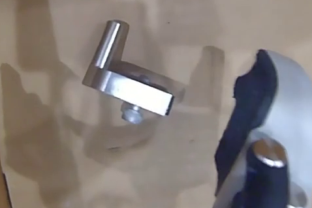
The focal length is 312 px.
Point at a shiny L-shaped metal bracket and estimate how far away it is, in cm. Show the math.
Location: (129, 84)
Endpoints: (97, 47), (171, 108)
Apparent size = √((171 - 97)² + (108 - 47)²) = 96 px
Actual size ≈ 4.5 cm
Depth = focal length × actual size / apparent size = 312 × 4.5 / 96 = 14.6 cm
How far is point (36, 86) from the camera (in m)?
0.168
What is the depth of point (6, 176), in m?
0.181
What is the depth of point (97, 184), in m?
0.174
